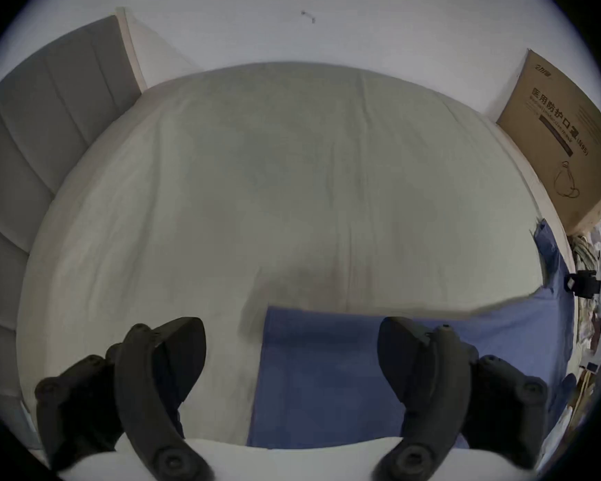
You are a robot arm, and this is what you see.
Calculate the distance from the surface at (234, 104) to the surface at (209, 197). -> 0.219 m.
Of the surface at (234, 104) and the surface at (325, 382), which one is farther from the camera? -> The surface at (234, 104).
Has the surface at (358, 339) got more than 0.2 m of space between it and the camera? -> No.
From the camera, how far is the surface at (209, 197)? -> 0.179 m.
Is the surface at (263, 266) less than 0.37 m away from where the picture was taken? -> Yes.
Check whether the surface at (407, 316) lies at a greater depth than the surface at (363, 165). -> No.
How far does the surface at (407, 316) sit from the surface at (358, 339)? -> 0.047 m.
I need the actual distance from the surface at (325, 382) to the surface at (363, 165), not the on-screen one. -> 0.215 m.
